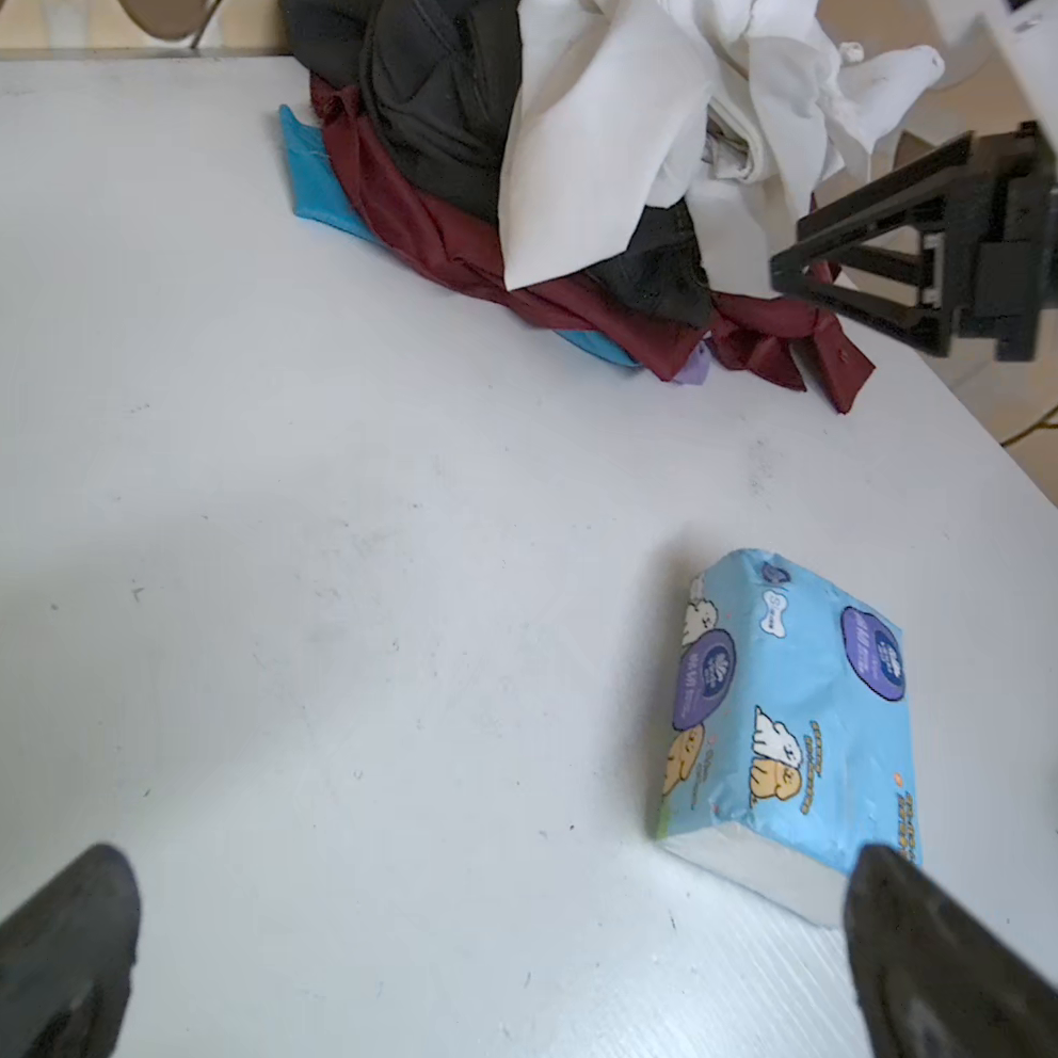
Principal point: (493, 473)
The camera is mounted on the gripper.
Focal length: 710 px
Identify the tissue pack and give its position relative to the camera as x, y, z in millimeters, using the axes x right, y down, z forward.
[124, 97, 306]

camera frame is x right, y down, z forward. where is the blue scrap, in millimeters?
[-115, -173, 453]

